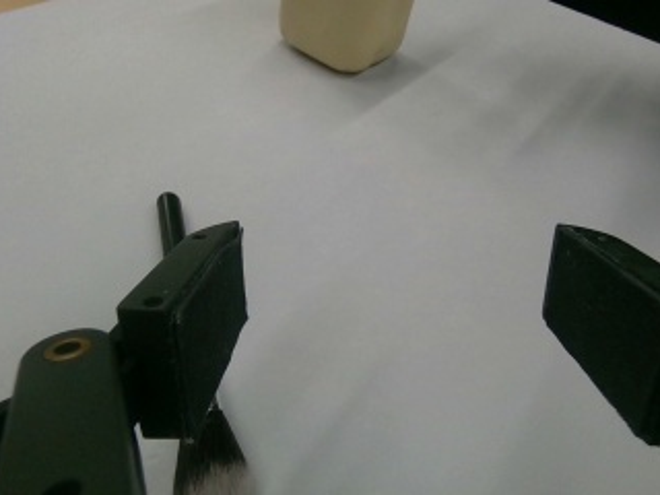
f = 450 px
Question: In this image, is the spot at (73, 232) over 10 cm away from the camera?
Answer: Yes

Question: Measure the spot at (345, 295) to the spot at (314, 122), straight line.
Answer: 13.9 cm

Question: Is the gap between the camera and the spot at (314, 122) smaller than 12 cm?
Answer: No

